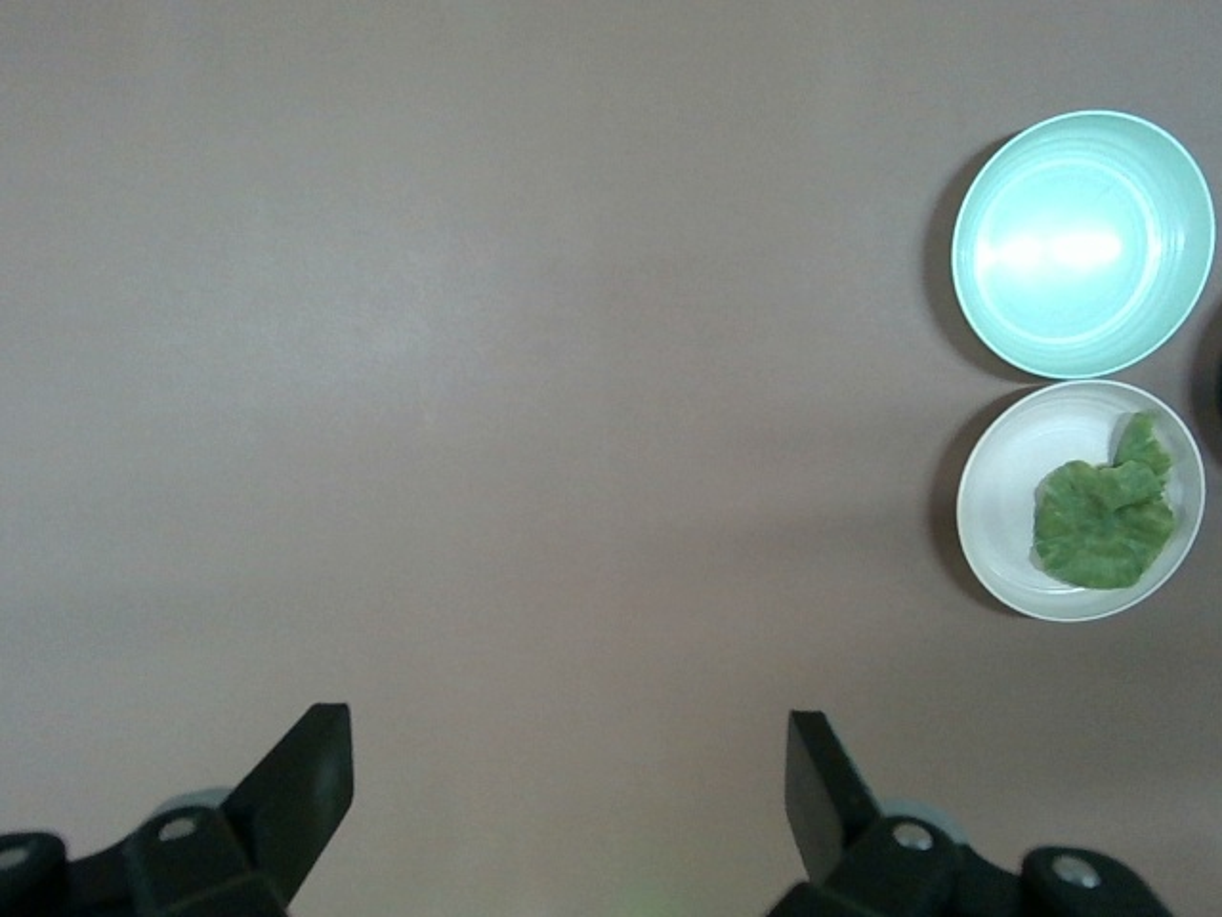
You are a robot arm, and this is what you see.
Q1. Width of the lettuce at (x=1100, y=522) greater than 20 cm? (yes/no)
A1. no

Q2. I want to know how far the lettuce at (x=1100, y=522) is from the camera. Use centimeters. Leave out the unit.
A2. 60.3

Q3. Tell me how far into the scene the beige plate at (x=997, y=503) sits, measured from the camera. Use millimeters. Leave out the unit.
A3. 611

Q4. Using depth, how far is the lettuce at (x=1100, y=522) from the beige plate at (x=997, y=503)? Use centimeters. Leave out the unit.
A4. 8.3

